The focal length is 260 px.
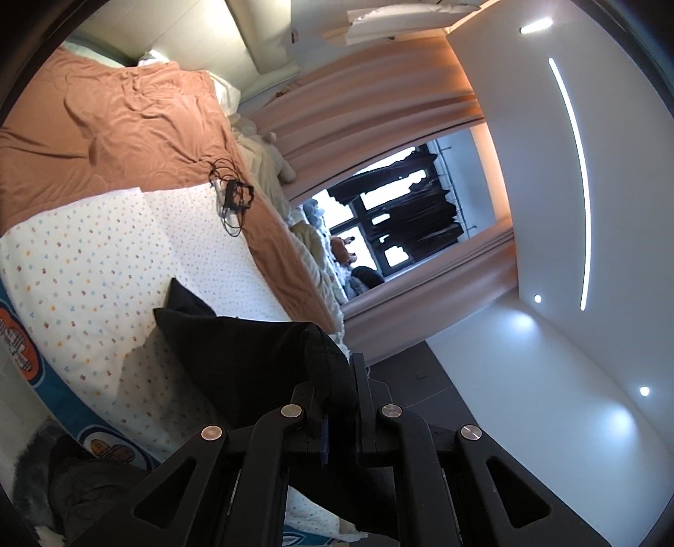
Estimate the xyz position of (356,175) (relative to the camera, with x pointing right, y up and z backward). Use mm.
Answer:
(161, 1043, -2162)

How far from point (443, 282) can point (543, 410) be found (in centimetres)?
138.3

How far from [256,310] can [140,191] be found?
0.542 metres

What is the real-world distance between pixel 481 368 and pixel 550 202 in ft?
4.769

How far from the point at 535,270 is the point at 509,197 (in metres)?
0.699

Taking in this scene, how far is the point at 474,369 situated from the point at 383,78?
95.89 inches

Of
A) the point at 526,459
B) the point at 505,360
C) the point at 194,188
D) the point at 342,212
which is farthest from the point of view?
the point at 342,212

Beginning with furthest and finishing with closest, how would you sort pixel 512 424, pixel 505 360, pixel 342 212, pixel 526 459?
pixel 342 212 > pixel 505 360 > pixel 512 424 > pixel 526 459

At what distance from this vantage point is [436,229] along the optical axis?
7.859 ft

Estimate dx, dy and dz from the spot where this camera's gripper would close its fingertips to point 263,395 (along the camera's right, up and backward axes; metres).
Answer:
(-0.048, -0.031, -0.019)

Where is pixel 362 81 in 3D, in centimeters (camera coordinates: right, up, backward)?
(17.3, 149.8, -139.2)

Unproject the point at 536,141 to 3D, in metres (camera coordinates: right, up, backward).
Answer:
(1.290, 0.983, -1.098)

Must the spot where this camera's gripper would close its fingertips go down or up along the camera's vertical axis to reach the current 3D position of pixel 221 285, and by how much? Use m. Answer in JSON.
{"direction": "up", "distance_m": 0.053}

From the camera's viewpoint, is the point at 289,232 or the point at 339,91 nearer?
the point at 289,232

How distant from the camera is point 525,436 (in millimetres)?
1214

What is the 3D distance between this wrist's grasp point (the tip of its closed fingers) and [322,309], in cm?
120.0

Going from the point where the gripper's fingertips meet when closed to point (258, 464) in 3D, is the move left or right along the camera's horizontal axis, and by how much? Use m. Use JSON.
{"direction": "left", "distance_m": 0.020}

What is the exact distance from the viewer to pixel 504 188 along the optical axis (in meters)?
1.911

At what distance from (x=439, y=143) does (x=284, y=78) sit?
5.297 feet

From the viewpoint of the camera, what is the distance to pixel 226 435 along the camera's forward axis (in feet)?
0.205

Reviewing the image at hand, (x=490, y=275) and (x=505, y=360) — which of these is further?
(x=490, y=275)

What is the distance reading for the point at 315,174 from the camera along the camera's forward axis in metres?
1.682

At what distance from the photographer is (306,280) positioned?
4.036 ft

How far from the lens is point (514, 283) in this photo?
2272 mm

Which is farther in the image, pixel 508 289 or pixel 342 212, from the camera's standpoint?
pixel 342 212

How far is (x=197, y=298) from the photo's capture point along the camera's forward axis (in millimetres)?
499

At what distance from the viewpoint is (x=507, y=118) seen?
48.15 inches
